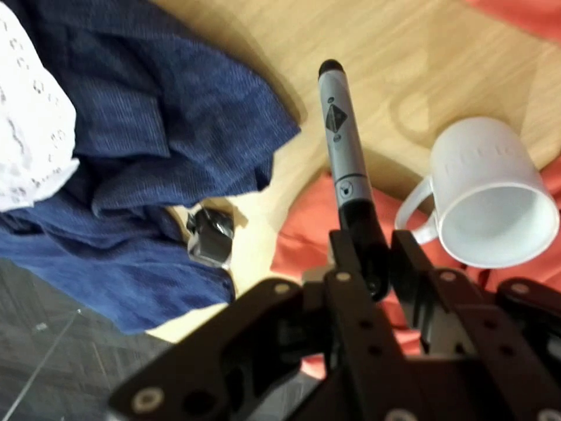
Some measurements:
The span of the white mug from edge to edge is 11.8 centimeters.
The distance of the white mug at x=480, y=157 from the marker at x=345, y=129 is about 18.6 centimeters.
Between the dark-blue corduroy cloth and the marker, the one that comes first in depth is the marker.
The white mug sits 35.0 centimeters from the camera.
